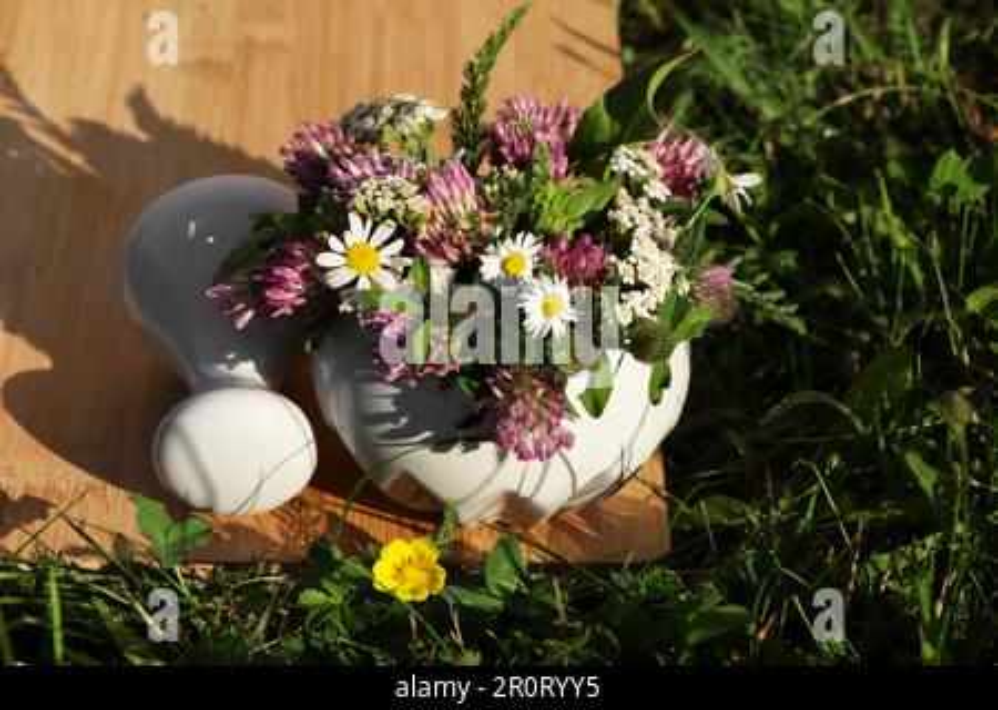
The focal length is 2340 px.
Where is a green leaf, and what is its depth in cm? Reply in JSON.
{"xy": [622, 116], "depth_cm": 69.0}
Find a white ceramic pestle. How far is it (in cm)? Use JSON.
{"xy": [211, 353], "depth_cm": 73.3}
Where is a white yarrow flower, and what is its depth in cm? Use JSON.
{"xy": [646, 278], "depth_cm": 66.4}
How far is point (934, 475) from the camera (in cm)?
75.4
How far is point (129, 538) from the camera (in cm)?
73.4
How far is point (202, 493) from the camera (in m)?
0.72
